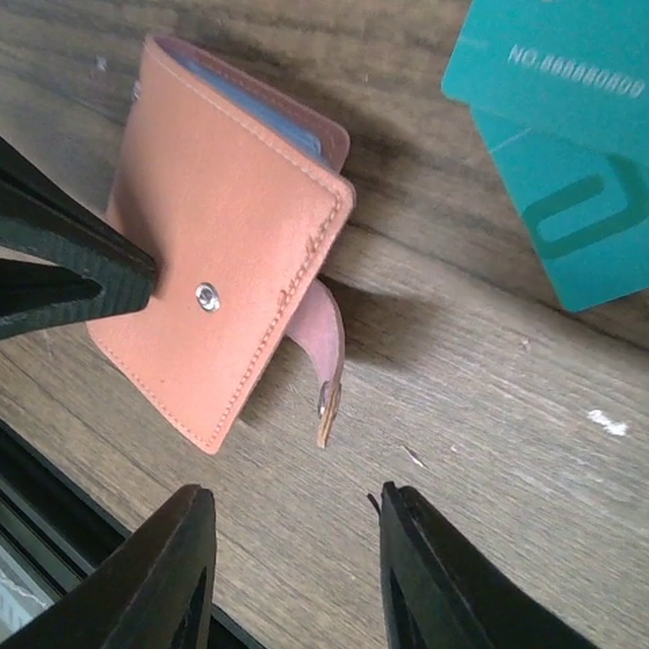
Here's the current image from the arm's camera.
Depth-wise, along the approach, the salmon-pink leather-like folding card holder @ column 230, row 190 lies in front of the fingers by 0.073 m.
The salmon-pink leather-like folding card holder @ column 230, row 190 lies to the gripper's left.
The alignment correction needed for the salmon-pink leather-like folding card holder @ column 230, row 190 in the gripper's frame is 0.019 m to the left and 0.044 m up.
